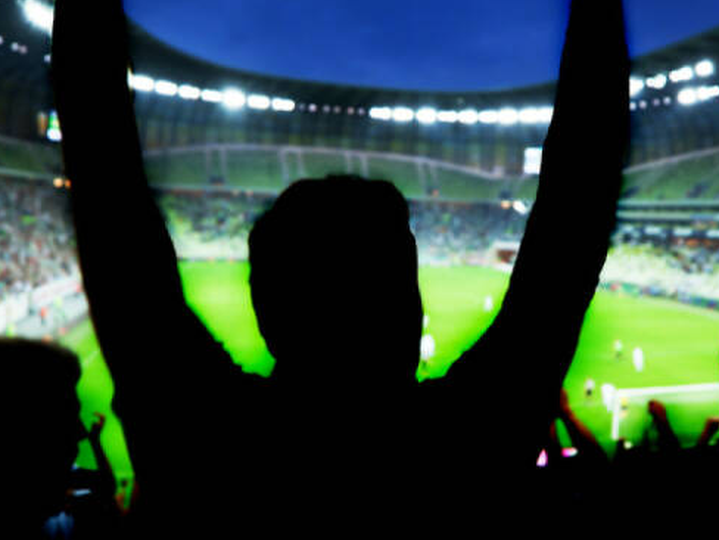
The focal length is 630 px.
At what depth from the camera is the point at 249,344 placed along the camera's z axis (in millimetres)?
22536

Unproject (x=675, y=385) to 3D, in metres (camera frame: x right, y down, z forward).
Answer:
(9.45, 3.42, 18.02)

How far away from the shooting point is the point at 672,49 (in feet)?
131

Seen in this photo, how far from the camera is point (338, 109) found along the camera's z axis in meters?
64.6

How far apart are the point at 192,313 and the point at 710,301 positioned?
3631cm

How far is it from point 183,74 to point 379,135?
22544 millimetres

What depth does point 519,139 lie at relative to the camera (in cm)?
6690

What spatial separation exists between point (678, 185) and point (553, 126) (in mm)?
58721

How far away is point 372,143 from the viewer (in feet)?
225

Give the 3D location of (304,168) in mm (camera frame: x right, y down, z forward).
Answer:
(-5097, -10098, 63273)

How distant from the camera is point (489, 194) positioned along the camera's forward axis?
6738 cm

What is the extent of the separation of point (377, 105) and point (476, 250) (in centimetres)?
1788

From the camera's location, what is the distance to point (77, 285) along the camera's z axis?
96.6 ft

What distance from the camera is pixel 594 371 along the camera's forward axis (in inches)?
778

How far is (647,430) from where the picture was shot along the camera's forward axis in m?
2.93

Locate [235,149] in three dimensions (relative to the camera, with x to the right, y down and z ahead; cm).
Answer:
(-1182, -1189, 6329)

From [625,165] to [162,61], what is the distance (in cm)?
5130

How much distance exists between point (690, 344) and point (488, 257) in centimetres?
3486
